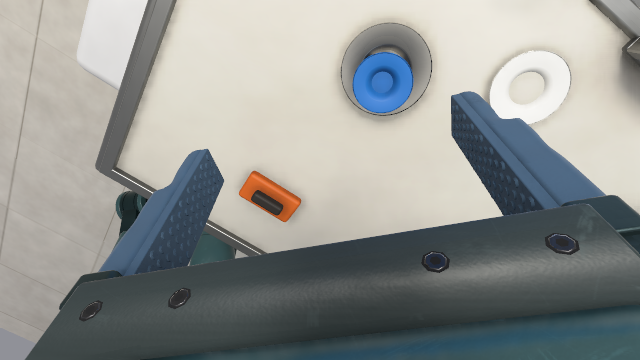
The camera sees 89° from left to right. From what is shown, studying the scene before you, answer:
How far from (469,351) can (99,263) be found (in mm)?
2245

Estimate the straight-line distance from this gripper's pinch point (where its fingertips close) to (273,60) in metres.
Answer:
0.304

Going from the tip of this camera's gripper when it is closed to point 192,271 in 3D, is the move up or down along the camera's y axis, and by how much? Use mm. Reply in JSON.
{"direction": "down", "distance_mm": 38}

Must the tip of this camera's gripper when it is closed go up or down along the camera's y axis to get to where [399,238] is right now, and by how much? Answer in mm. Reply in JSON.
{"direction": "down", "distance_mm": 29}

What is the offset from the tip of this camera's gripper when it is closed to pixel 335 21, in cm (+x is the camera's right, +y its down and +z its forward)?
(1.5, -17.0, 23.5)

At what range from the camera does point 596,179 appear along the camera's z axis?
0.442 metres

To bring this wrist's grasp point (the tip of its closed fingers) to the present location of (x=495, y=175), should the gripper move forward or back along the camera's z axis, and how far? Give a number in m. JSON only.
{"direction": "back", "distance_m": 0.048}

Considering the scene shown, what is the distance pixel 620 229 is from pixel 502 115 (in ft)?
1.287

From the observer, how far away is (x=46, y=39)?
126.4cm

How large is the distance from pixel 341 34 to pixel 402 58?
0.262 ft

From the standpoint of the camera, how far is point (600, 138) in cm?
41.5

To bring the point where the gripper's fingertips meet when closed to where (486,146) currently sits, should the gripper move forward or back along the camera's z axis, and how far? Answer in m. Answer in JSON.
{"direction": "back", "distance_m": 0.044}

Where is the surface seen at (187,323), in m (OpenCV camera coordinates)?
(-0.025, 0.027, 0.060)

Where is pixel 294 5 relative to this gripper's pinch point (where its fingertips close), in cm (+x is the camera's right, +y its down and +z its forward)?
(-3.3, -18.8, 23.2)

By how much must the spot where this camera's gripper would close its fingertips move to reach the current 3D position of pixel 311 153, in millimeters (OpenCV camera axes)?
(-16, -21, 321)

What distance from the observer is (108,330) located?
0.064 meters

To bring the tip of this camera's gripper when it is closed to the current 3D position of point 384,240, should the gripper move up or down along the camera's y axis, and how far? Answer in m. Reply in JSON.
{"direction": "down", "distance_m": 0.030}

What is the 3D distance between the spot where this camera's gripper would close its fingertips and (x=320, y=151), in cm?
31.9

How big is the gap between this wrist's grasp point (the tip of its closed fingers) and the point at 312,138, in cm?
31.3

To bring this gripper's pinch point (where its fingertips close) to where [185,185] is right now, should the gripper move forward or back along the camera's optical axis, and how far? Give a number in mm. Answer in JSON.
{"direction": "back", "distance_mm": 21}
